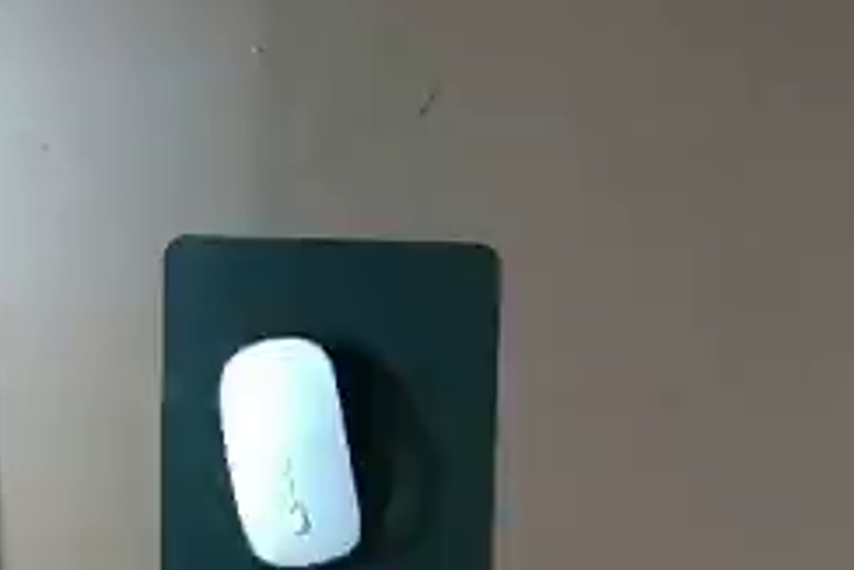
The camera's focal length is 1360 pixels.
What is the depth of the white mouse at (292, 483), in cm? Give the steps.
Physical span ≈ 10.9 cm
Endpoints: (269, 339), (306, 563)
Apparent span = √((306 − 269)² + (563 − 339)²) = 227 px
Distance from the camera = focal length × physical span / apparent span = 1360 × 10.9 / 227 = 65.3 cm
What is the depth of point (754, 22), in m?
0.664
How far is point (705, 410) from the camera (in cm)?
67.4
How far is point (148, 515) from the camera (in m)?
0.668
